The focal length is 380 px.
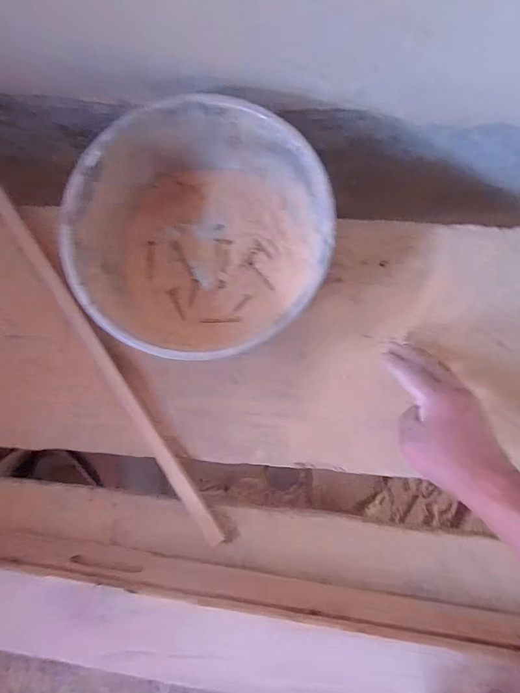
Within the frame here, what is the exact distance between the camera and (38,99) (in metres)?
0.50

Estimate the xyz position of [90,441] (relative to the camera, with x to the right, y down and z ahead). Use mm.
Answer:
(-207, 116, 465)

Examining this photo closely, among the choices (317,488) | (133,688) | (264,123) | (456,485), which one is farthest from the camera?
(317,488)

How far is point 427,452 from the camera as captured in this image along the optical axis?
337mm

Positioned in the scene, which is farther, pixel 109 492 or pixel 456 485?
pixel 109 492

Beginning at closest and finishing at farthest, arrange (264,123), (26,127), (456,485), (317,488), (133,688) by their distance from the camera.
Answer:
(456,485), (264,123), (133,688), (26,127), (317,488)

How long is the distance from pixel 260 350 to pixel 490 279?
283 millimetres

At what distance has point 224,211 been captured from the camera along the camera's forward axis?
47.6 cm

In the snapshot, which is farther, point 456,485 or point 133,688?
point 133,688

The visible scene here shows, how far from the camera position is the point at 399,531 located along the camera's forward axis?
432 millimetres

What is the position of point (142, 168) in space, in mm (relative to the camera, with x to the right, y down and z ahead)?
(-136, -204, 438)

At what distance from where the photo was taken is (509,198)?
1.935ft

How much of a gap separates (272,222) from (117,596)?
42.8cm

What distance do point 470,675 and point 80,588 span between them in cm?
36.3

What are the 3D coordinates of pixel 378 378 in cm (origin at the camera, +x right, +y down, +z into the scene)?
(13.9, 3.8, 44.5)

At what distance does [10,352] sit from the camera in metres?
0.49

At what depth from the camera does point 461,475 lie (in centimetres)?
31.9

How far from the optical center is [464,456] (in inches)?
12.69

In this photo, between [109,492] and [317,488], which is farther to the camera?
[317,488]

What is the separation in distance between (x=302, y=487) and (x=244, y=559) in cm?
70.0

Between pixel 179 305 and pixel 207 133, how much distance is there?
20.0cm

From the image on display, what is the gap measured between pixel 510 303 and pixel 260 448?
341 mm

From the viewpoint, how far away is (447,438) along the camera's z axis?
33.0 centimetres
